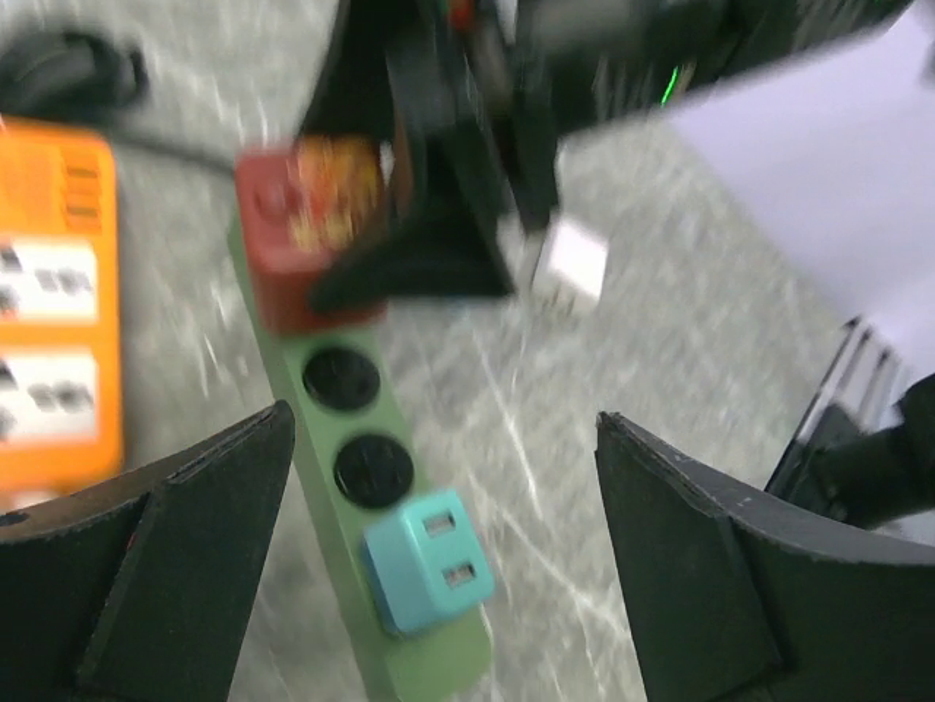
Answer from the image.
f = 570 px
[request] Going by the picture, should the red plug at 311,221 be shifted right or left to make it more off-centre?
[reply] left
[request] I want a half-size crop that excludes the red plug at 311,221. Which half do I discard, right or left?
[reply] left
